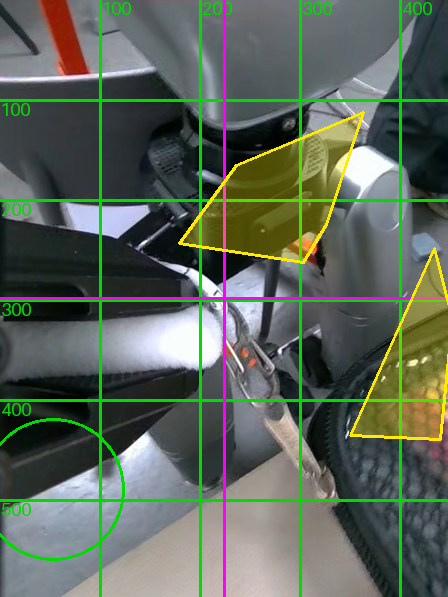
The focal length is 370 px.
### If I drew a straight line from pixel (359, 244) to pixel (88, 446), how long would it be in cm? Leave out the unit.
29.5

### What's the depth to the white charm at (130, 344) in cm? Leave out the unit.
7.4

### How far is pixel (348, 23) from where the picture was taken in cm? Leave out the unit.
13.8

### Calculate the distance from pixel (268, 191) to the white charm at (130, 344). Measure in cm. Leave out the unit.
11.7

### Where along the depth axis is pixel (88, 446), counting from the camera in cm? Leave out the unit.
6.1

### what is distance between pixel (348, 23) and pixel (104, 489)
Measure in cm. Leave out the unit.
86.8

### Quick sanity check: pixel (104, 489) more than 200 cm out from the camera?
No

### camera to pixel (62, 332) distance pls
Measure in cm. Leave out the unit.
6.8

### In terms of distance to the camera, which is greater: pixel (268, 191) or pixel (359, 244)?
pixel (359, 244)

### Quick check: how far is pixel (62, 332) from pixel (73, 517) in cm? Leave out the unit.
86.1

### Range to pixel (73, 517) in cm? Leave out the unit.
74.6

